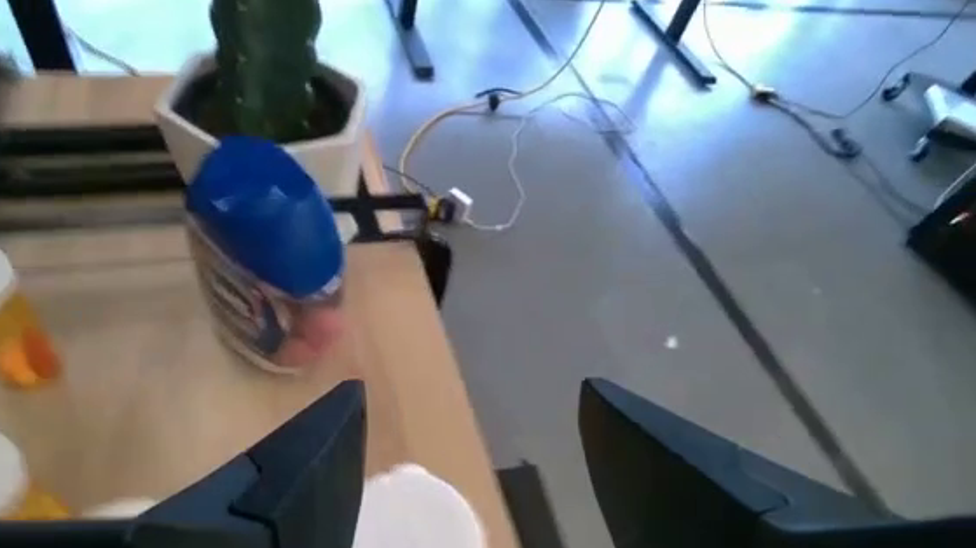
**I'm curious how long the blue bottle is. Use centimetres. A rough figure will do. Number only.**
9

